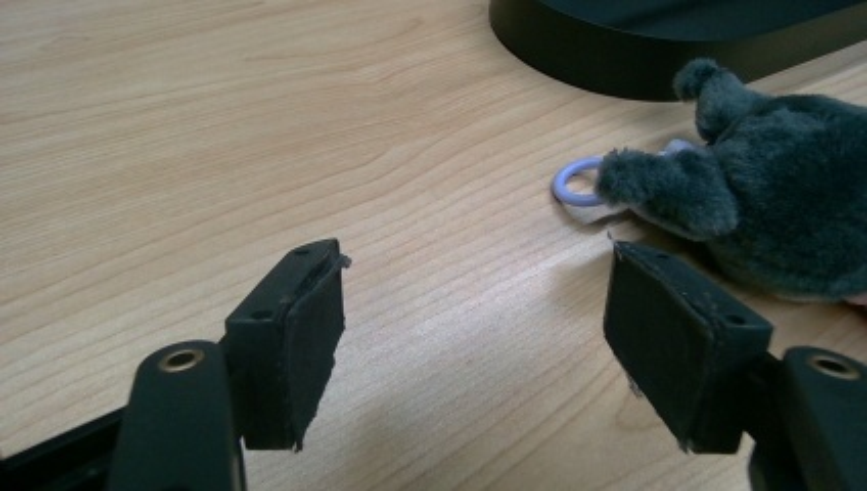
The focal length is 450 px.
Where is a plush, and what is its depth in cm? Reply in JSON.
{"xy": [778, 205], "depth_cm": 11.4}
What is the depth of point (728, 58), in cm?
19.0
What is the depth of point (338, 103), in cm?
18.7
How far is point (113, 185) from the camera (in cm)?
15.5
